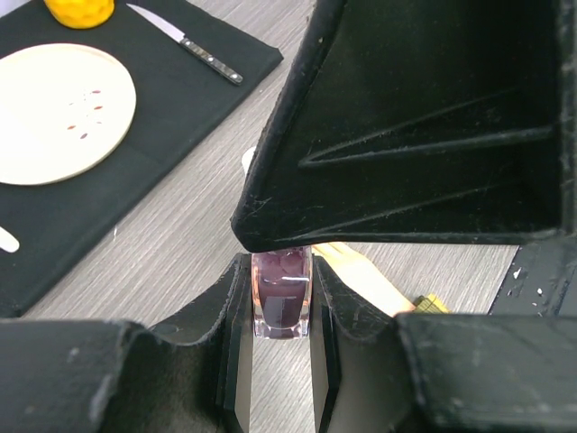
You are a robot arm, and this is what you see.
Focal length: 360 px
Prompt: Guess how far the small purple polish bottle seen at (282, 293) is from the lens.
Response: 11.5 cm.

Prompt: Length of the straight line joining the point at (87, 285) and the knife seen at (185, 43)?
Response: 33.6 cm.

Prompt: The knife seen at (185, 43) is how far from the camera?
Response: 47.9 cm.

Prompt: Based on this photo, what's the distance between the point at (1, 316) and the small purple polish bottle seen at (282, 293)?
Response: 34.8 cm.

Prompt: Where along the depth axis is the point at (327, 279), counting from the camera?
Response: 11.3 cm.

